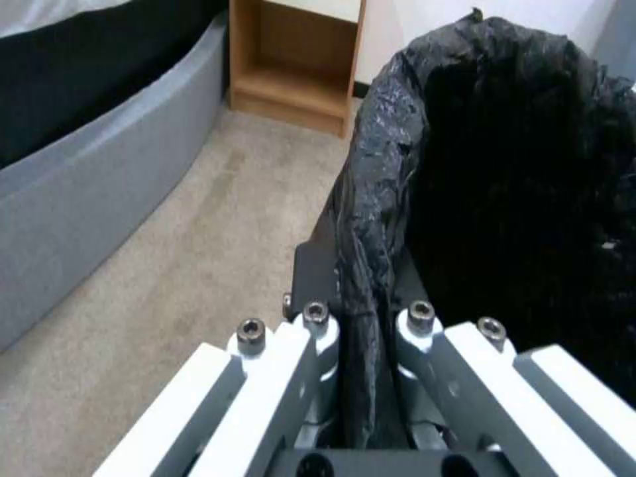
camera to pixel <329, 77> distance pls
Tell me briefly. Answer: Looks like 124.1 cm.
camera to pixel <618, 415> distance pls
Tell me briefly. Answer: Looks like 6.3 cm.
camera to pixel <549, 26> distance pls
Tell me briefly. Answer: Looks like 112.6 cm.
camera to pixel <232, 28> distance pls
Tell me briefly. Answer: Looks like 98.1 cm.
